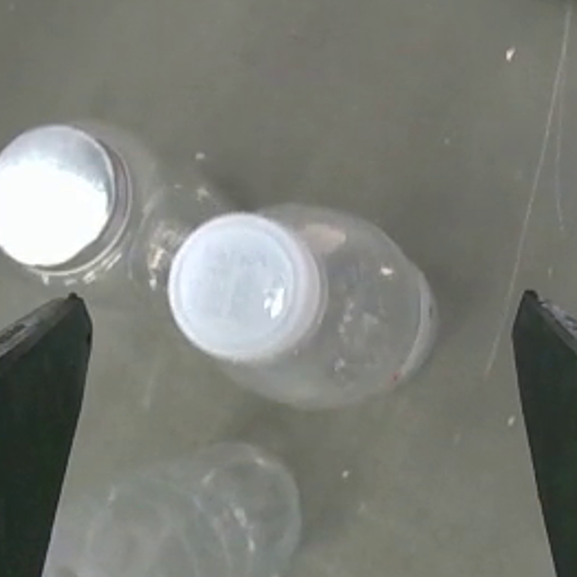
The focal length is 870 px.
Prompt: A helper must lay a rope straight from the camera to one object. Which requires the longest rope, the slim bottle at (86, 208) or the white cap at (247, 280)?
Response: the slim bottle

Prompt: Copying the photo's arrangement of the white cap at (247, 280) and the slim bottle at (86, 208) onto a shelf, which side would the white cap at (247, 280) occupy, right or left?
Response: right

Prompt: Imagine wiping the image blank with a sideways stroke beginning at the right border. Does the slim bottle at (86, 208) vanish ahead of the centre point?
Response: no

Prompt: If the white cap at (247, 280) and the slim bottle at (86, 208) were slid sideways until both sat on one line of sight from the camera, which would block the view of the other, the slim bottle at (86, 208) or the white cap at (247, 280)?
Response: the white cap

